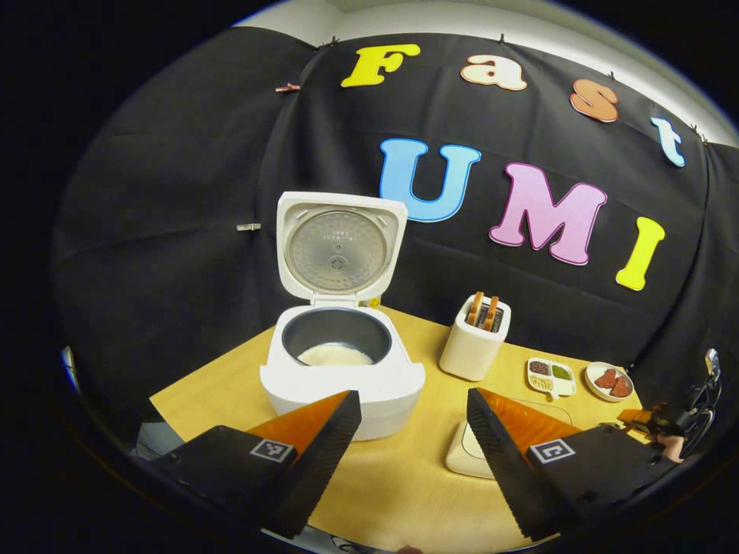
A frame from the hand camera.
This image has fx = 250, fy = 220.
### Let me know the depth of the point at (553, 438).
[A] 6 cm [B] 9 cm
A

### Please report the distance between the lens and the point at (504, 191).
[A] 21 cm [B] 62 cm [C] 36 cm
B

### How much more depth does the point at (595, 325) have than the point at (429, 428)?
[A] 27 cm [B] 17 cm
B

